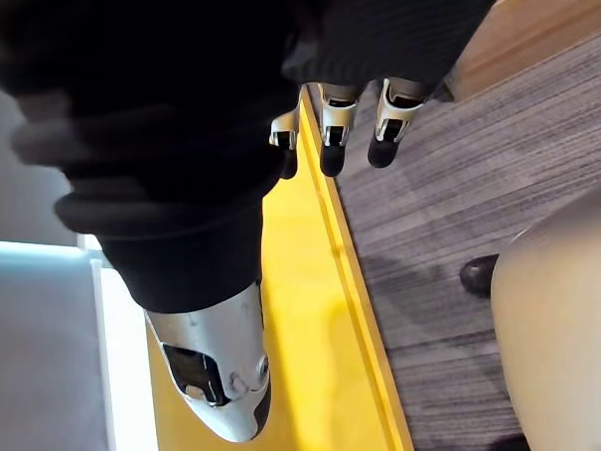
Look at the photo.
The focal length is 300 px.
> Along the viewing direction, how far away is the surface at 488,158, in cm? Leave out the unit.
55.4
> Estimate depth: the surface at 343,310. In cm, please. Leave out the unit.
40.3
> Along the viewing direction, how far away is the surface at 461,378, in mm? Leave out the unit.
507
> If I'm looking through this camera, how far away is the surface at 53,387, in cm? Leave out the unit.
63.4
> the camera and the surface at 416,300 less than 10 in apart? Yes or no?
no
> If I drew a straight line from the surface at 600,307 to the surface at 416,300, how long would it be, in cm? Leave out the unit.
48.8
